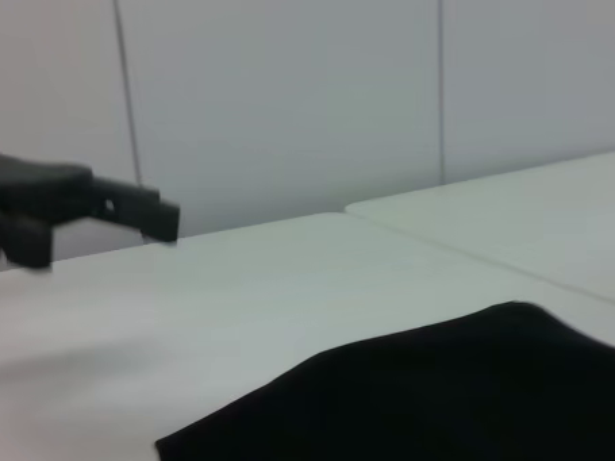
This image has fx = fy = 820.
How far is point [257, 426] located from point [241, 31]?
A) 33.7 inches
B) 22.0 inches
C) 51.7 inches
B
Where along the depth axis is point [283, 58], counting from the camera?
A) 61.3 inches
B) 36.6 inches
B
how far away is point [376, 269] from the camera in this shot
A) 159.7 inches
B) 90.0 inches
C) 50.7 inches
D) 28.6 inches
D
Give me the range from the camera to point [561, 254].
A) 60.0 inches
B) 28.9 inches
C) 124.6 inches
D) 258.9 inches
B
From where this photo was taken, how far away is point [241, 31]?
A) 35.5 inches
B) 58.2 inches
A
